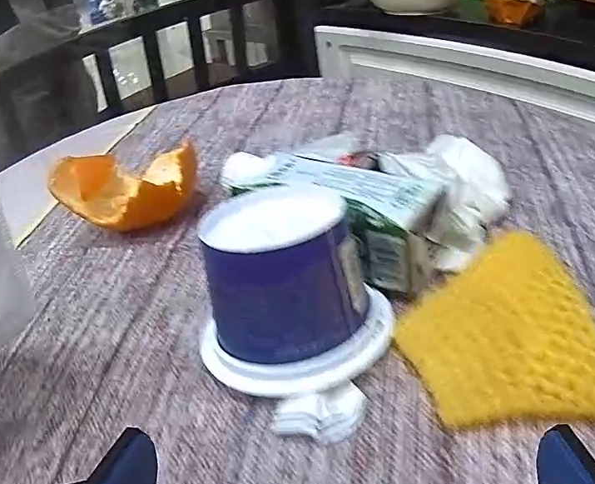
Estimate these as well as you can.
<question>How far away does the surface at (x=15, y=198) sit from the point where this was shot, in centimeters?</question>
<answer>about 47.6 cm</answer>
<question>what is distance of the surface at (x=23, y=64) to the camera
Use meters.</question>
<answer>about 1.154 m</answer>
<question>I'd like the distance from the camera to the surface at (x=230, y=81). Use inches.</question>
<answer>about 58.6 in</answer>
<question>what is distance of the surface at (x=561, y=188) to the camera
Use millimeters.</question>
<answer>about 320 mm</answer>
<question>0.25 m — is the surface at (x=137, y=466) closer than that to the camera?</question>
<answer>yes</answer>
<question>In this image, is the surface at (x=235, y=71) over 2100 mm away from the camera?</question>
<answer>no</answer>
